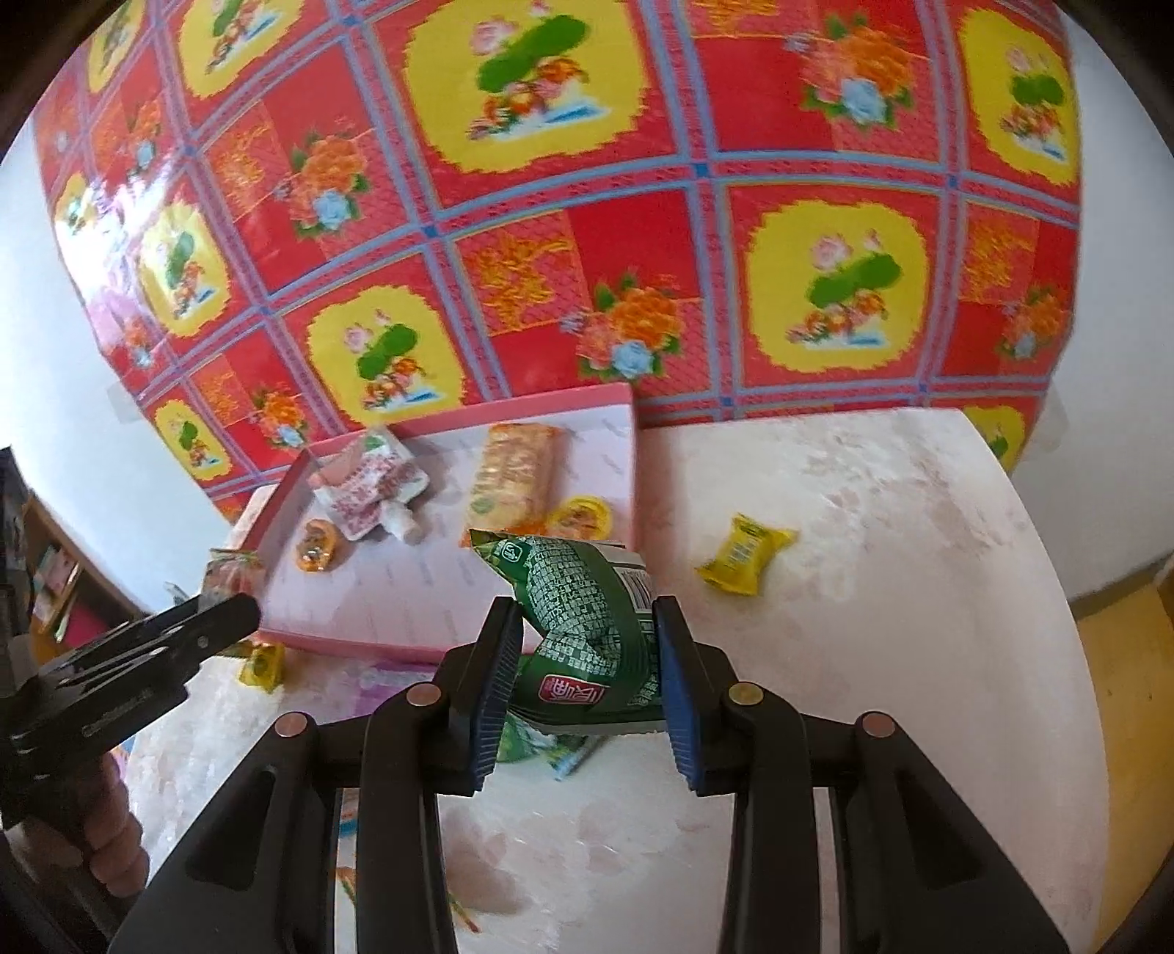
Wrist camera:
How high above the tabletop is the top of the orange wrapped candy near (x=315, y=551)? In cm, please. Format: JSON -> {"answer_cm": 2.5}
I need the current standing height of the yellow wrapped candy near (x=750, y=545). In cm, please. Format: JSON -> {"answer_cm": 1.6}
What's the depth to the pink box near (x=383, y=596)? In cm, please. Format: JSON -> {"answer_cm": 23.3}
